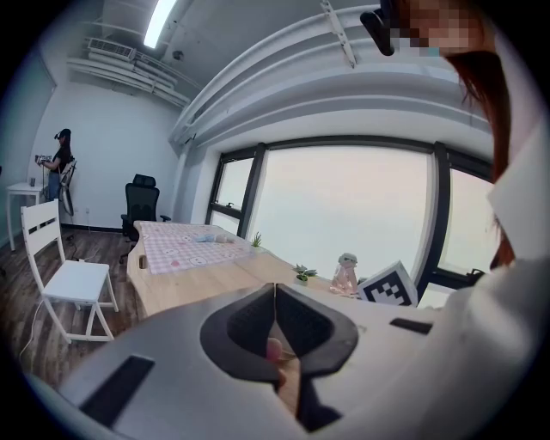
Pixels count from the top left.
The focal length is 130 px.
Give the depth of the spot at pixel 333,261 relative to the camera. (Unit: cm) 98.4 cm
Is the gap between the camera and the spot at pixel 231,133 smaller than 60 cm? No
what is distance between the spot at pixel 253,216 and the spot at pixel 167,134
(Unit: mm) 2586 mm
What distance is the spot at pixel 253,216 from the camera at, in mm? 1522 mm
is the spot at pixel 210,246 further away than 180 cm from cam No
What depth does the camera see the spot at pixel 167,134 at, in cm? 189.1 cm
